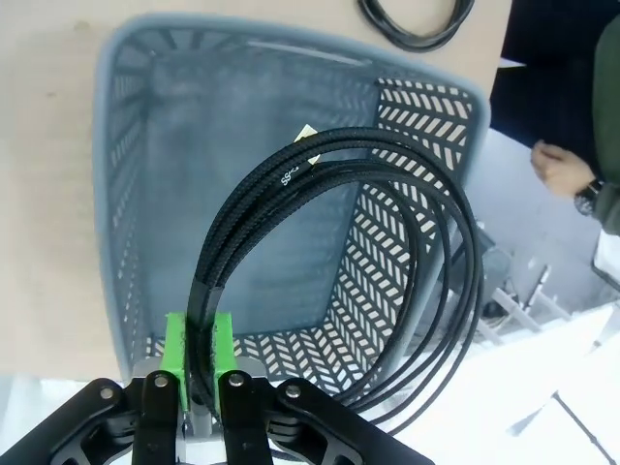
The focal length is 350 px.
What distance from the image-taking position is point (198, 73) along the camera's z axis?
25.8cm

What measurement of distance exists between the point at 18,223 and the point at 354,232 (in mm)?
361

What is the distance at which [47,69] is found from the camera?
23.9 centimetres

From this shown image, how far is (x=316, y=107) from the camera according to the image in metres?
0.272

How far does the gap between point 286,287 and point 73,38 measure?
330 millimetres

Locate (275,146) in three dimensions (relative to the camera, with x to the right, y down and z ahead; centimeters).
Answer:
(-2.4, -8.0, 28.4)

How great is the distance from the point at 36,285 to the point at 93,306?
0.077 meters

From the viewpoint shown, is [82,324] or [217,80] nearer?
[217,80]

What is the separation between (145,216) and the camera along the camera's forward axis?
1.033 ft

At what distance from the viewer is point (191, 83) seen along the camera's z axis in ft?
0.858

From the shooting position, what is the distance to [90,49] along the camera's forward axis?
0.790 feet

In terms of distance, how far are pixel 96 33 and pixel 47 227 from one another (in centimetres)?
20.1

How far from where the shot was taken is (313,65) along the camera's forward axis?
0.256m

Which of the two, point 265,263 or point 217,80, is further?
point 265,263

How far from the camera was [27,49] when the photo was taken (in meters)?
0.221

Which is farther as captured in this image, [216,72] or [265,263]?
[265,263]

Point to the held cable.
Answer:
(319,156)

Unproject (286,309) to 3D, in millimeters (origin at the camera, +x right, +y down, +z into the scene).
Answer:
(-20, 72, 382)
